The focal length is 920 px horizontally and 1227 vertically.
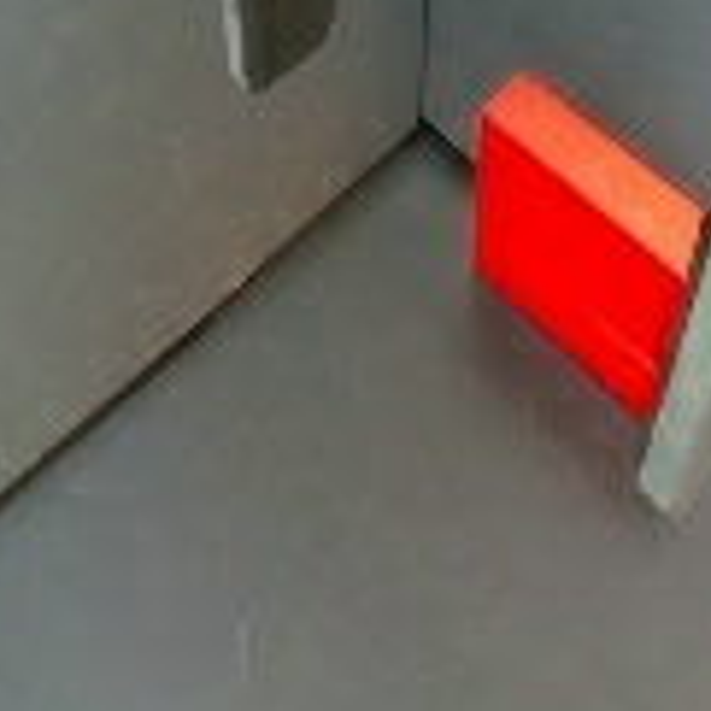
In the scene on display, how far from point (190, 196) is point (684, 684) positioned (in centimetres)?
22.3

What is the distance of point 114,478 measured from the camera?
0.34 metres

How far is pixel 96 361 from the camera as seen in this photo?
13.62 inches

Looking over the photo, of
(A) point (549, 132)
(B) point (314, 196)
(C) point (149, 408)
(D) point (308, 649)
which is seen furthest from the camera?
(B) point (314, 196)

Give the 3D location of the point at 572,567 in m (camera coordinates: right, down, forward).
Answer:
(0.076, 0.055, 0.314)

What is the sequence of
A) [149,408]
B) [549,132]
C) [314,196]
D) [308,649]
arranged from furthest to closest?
[314,196] > [149,408] > [549,132] > [308,649]

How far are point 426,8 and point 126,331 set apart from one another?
171mm

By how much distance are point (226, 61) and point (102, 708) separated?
188 millimetres

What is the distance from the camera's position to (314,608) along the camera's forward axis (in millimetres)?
312

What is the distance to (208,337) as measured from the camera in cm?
36.9

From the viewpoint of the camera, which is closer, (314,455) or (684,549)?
(684,549)

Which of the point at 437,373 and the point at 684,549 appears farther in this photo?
the point at 437,373

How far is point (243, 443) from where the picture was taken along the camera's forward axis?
345 mm

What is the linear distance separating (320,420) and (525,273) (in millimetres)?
90

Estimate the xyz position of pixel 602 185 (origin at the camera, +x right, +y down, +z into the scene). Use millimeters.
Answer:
(84, -43, 312)

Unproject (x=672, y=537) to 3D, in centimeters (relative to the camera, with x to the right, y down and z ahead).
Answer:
(11.2, 4.8, 31.8)

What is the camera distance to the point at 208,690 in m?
0.30

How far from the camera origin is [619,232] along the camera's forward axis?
1.006ft

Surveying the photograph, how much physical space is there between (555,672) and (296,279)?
160mm

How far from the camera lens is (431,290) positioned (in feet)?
1.24

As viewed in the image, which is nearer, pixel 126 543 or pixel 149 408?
pixel 126 543

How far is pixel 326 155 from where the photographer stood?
38.8 centimetres

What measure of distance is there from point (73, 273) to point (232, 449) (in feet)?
0.24
